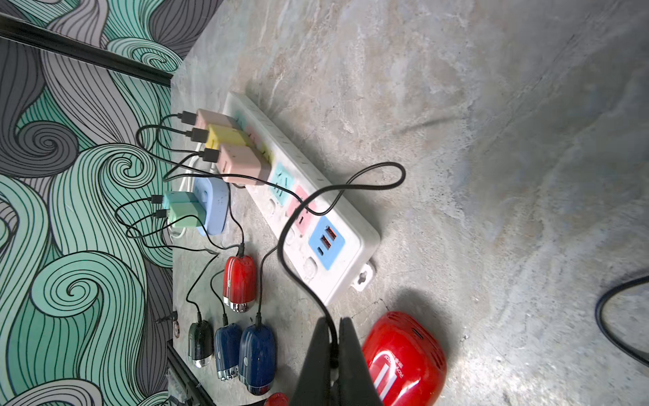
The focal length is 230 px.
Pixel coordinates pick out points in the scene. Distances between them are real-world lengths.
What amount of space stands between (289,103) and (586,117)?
0.848 feet

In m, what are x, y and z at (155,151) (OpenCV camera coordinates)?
(-0.509, -0.134, 0.664)

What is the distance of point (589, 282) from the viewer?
117mm

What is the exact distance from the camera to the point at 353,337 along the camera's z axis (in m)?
0.080

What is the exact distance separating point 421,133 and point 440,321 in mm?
130

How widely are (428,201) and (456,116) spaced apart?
0.191 feet

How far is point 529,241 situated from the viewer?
5.23 inches

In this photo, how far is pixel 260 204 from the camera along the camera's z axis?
26.7 cm

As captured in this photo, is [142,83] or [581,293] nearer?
[581,293]

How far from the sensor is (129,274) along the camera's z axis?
610 millimetres

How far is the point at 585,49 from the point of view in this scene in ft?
0.393

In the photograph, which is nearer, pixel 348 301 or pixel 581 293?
pixel 581 293

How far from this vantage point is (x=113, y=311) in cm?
58.6

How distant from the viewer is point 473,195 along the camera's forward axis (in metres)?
0.152

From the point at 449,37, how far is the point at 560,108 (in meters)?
0.084

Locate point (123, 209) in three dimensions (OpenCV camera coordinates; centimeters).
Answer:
(-55.4, 2.4, 60.9)

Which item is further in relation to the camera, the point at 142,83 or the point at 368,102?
the point at 142,83
